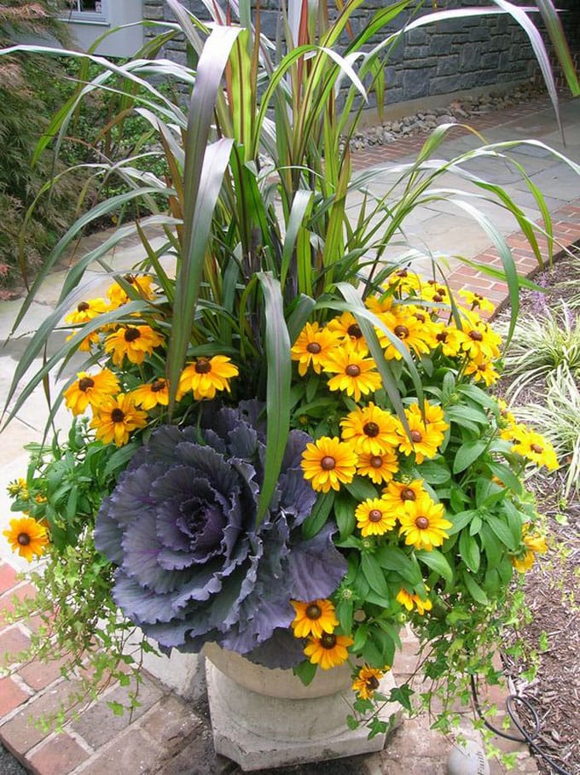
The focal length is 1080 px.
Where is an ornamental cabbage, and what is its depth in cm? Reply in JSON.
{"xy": [215, 539], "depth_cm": 142.0}
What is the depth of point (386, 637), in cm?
142.3
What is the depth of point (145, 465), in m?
1.449
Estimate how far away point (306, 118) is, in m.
1.463
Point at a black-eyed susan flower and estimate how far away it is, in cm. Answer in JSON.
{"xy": [206, 377], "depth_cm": 142.4}
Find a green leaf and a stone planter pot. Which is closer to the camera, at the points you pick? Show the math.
Green leaf: pixel (275, 388), depth ≈ 123.1 cm
Stone planter pot: pixel (283, 713), depth ≈ 167.4 cm
Compare the depths: 123.1 < 167.4
Closer to the camera: green leaf
